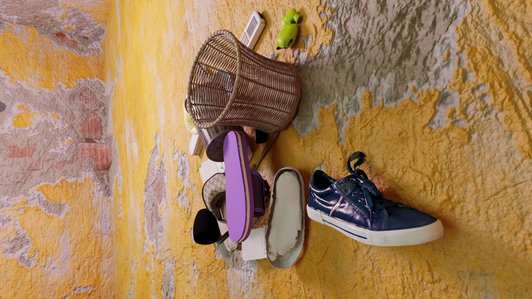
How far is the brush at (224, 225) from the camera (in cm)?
115.1
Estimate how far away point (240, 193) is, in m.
0.886
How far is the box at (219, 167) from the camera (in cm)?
115.1
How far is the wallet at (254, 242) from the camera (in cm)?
102.2
